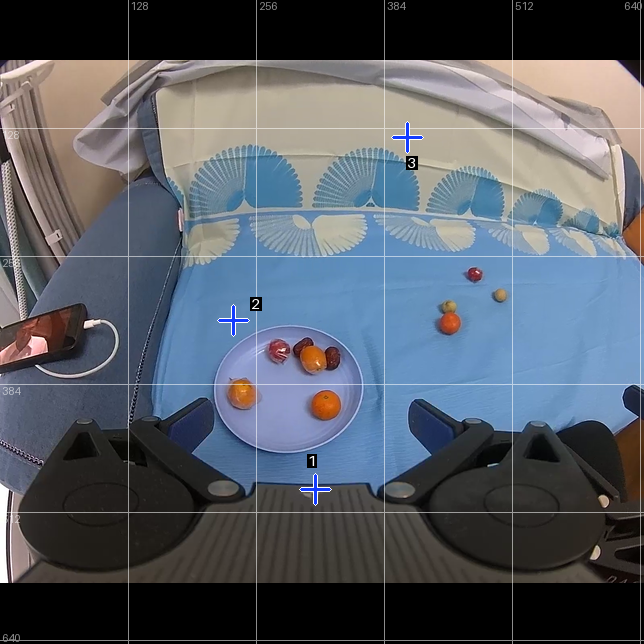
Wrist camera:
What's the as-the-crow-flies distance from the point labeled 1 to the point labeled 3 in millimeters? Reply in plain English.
The Euclidean distance from the point labeled 1 to the point labeled 3 measures 769 millimetres.
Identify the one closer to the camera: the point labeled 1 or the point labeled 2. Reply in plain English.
Out of the point labeled 1 and the point labeled 2, closest to the camera is the point labeled 1.
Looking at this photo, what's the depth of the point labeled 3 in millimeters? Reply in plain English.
Relative to the camera, the point labeled 3 sits at a depth of 598 millimetres.
